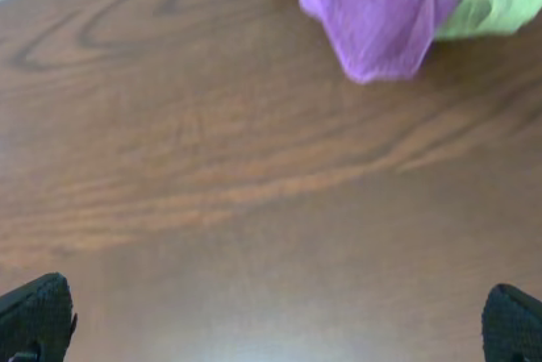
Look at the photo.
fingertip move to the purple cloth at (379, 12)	right by 83 mm, up by 34 mm and forward by 294 mm
